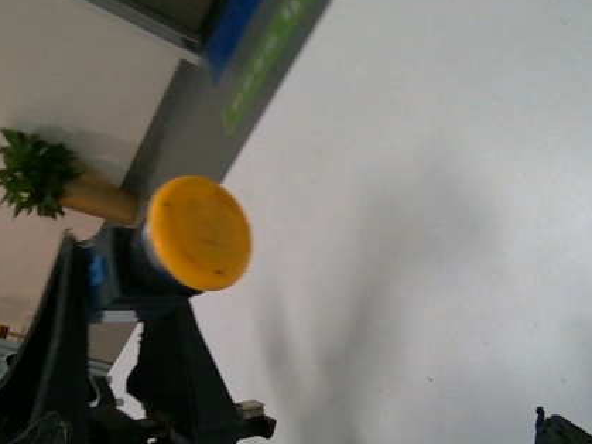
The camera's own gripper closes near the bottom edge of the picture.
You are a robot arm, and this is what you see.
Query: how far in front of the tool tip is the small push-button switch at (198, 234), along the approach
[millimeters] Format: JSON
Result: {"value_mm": 85}
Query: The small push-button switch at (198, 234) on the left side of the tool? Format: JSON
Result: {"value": true}
